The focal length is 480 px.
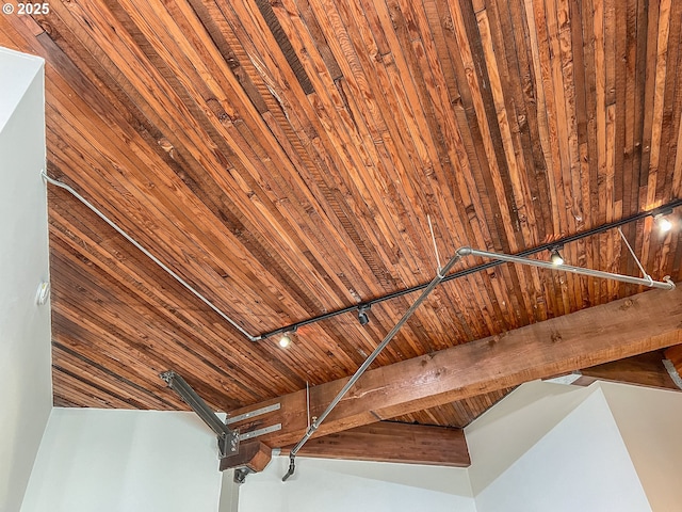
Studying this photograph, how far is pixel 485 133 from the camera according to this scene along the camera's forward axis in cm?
277

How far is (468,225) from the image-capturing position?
333 cm

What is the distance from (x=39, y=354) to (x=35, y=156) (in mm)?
1925

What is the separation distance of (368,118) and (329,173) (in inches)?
16.7

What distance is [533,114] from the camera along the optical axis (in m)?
2.70

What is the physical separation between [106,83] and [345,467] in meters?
4.98

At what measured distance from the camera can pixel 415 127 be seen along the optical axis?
2.68 metres

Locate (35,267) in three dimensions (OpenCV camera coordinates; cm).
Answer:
(-196, 7, 310)

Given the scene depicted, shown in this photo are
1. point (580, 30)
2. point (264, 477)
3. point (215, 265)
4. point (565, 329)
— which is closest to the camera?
point (580, 30)

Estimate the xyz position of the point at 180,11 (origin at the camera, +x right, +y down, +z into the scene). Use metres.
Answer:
(-0.70, -1.07, 2.12)

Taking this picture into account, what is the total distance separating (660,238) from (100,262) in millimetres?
4050

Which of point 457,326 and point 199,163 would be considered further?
point 457,326

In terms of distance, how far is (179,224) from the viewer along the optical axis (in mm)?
3119

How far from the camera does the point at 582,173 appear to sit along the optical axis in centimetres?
304

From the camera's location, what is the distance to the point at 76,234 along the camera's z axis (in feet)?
10.4

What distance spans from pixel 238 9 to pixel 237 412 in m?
4.35

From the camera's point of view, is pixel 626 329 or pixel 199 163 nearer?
pixel 199 163

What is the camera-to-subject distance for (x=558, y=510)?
195 inches

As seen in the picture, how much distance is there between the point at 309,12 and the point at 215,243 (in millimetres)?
1672

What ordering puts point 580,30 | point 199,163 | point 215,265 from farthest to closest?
point 215,265, point 199,163, point 580,30

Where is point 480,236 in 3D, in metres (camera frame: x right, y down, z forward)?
(0.98, -0.14, 3.42)

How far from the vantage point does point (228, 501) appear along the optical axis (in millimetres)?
4906

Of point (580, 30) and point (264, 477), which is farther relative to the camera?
point (264, 477)
